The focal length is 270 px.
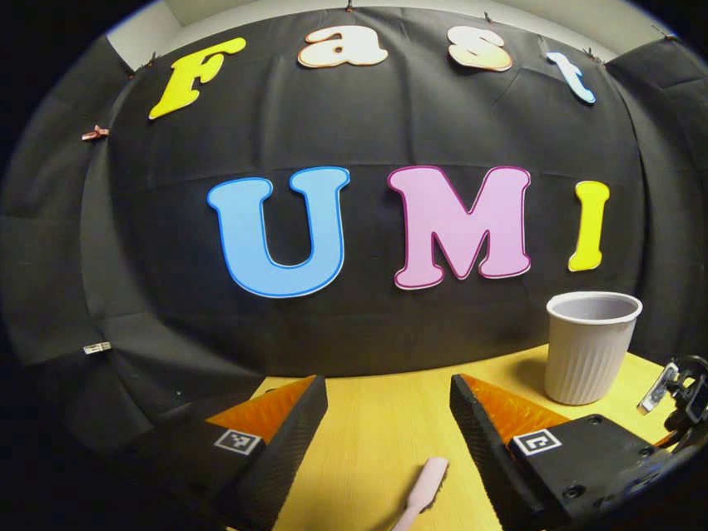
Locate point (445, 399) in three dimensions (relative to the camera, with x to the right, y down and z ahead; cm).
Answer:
(19.9, 35.4, 51.3)

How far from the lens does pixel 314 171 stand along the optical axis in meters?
0.51

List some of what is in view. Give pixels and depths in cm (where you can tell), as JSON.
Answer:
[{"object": "bin", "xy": [591, 345], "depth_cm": 32.1}, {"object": "desktop", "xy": [377, 427], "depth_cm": 44.9}, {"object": "broom handle", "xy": [421, 491]}]

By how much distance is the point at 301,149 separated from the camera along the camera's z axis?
0.50m

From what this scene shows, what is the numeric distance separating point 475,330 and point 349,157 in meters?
0.55

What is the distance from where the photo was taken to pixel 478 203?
0.53m

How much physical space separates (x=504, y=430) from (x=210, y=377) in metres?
0.75

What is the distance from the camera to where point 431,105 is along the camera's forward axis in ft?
1.55

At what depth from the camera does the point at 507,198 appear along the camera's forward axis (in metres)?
0.52

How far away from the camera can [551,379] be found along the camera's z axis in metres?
0.41

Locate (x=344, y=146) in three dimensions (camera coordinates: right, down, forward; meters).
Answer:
(-0.025, -0.278, 0.499)

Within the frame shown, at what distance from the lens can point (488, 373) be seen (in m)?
0.59

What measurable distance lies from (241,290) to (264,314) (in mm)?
80

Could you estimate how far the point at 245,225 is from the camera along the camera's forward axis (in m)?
0.52

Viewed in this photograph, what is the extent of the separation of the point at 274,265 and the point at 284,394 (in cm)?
45.0
